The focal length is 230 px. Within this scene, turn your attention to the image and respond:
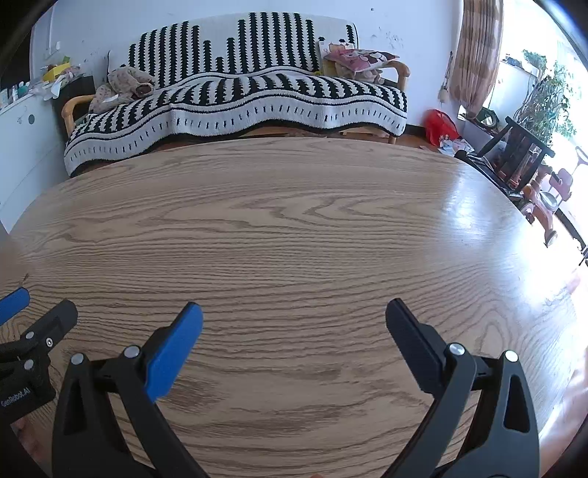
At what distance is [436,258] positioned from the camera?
0.658 ft

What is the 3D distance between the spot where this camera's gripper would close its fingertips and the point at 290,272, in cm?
5.7

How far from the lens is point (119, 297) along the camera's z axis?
15.3 centimetres

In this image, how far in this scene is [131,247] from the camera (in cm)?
19.3

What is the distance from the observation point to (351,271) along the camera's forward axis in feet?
0.615

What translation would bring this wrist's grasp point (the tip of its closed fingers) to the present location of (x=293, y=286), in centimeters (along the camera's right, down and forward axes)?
(-0.3, -0.1, 4.7)

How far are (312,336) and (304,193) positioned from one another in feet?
0.540

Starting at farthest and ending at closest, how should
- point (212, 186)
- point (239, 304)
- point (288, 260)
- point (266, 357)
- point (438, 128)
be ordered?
point (438, 128) → point (212, 186) → point (288, 260) → point (239, 304) → point (266, 357)

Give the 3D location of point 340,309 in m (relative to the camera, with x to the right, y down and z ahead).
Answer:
(0.034, 0.051, 0.163)

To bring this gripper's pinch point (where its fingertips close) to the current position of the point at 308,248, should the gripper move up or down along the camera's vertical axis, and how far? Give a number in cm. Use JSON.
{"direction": "up", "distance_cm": 3.0}

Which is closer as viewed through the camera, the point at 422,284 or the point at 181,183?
the point at 422,284

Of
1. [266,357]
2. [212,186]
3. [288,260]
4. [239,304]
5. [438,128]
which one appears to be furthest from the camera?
[438,128]

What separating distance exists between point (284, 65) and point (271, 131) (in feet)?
1.993

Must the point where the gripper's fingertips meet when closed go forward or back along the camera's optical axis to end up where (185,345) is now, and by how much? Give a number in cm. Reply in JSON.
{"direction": "back", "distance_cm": 4.7}

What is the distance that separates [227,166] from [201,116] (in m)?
0.595

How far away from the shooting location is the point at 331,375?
129 mm

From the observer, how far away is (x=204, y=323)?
15.0 cm

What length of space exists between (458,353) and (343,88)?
3.281 feet

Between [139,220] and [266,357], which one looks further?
[139,220]

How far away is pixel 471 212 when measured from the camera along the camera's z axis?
26.4 cm

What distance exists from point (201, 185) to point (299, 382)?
0.248 meters

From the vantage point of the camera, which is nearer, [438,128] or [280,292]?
[280,292]

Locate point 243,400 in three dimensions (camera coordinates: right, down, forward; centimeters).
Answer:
(-3.3, 10.1, 11.4)

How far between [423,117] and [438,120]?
159 mm

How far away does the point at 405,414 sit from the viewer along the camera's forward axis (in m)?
0.105

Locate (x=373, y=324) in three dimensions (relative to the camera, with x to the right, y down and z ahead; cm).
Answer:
(5.8, 6.3, 15.4)

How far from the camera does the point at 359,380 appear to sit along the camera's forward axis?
0.125 meters
